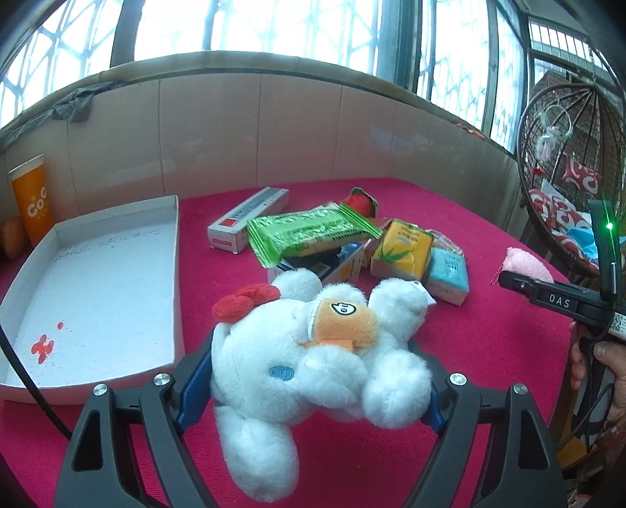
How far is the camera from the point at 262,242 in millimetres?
154

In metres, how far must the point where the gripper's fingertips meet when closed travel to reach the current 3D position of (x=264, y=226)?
0.077

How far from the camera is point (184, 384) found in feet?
0.224

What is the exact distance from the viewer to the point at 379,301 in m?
0.094

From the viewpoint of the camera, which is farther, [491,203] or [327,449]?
[491,203]

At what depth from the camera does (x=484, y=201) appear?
3.843 feet

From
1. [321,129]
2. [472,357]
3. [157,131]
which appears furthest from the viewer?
[321,129]

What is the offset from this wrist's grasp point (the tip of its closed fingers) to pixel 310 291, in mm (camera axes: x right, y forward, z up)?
(0, 1, 21)

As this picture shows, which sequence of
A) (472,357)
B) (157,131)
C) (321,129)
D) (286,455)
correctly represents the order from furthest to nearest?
(321,129)
(157,131)
(472,357)
(286,455)

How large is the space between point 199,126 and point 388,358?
46.5 cm

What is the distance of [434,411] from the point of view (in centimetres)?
6.1

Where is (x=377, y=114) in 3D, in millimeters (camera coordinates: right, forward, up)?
(176, 524, 396)

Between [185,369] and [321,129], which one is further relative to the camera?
[321,129]

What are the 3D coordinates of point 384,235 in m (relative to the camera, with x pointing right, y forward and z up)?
(0.079, 0.248, 0.032)

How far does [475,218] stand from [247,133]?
0.544m

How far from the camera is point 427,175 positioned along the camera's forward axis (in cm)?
75.3

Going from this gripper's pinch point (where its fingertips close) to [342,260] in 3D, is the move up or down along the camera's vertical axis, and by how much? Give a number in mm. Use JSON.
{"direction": "up", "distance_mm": 39}

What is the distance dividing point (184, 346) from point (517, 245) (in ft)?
1.990

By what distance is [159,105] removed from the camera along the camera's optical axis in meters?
0.293

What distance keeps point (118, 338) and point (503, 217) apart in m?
2.146

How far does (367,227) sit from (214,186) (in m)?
0.373

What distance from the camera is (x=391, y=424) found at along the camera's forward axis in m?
0.063

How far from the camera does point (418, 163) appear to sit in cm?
69.6

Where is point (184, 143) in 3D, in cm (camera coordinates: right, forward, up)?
(-23.3, 36.0, 22.6)

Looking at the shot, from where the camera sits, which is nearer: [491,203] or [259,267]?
[259,267]

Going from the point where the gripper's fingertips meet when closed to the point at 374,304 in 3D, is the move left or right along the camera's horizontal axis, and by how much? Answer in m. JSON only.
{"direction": "right", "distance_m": 0.027}
